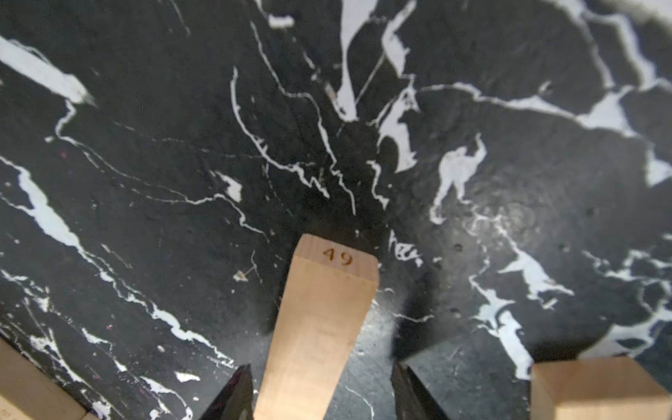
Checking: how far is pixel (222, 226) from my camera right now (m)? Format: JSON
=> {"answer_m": 0.088}
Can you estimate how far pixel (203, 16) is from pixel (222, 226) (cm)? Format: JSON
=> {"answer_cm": 5.4}
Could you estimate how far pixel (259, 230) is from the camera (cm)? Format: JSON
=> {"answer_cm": 8.7}
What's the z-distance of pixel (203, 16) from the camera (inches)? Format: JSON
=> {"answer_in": 2.7}
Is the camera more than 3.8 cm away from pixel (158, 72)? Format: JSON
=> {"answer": true}
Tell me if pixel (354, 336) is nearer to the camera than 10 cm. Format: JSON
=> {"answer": true}
